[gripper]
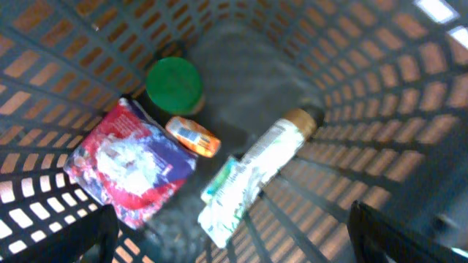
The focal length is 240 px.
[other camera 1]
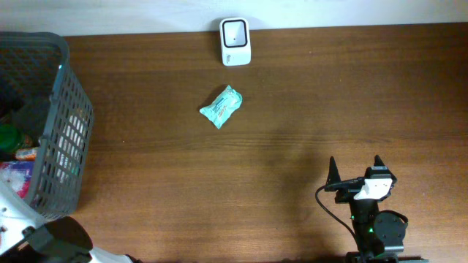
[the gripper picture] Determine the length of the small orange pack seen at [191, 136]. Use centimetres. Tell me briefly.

7.6 cm or so.

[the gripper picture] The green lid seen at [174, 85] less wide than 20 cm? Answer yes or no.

yes

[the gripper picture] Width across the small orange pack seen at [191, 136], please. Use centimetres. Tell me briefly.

Maybe 3.5 cm.

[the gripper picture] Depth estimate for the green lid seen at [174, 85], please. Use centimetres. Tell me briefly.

Depth: 29.4 cm.

